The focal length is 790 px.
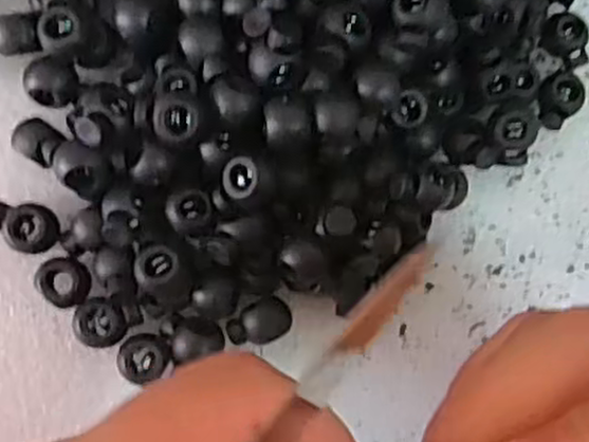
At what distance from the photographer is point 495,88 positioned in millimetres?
249

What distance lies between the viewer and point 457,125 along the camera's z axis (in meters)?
0.255

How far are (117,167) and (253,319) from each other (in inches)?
2.35

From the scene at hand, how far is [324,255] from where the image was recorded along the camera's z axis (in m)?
0.231

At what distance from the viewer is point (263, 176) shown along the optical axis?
0.224 metres

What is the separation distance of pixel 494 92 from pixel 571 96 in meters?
0.032

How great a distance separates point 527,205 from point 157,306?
12.6 centimetres

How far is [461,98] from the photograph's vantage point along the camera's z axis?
253mm

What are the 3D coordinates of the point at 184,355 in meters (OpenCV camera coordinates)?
(-0.032, 0.040, 0.235)

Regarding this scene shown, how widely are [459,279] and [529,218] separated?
0.107 feet

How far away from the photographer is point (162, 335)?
240 mm

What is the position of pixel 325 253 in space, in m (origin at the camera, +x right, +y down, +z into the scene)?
(0.010, 0.010, 0.231)

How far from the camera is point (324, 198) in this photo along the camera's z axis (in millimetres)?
242

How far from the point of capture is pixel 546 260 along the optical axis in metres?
0.260

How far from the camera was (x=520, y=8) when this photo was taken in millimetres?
244

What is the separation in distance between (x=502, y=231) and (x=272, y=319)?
0.276ft

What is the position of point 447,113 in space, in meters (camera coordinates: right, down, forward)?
(0.051, -0.035, 0.255)
